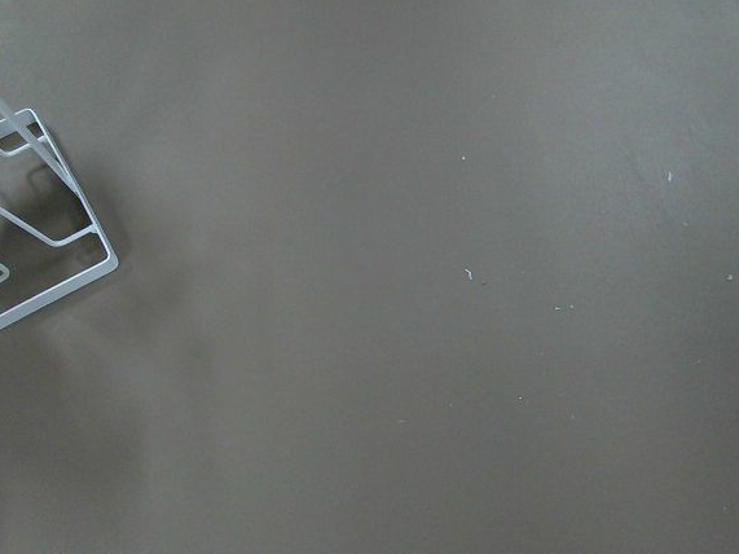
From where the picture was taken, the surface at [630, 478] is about 13.9 inches away.
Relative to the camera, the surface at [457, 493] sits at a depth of 13.7 inches.
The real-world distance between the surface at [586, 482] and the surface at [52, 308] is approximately 13.4 inches.
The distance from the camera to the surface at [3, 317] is 14.4 inches.
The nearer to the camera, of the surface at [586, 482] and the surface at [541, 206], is the surface at [586, 482].
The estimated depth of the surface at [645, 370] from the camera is 14.8 inches.
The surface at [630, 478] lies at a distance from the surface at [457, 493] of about 4.1 inches.
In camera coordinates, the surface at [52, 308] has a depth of 14.8 inches.
